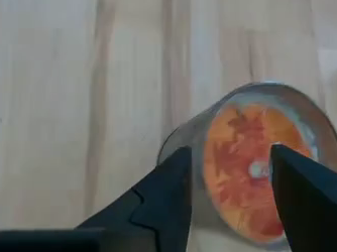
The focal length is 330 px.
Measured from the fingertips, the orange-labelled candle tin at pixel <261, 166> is 1.7 in away.
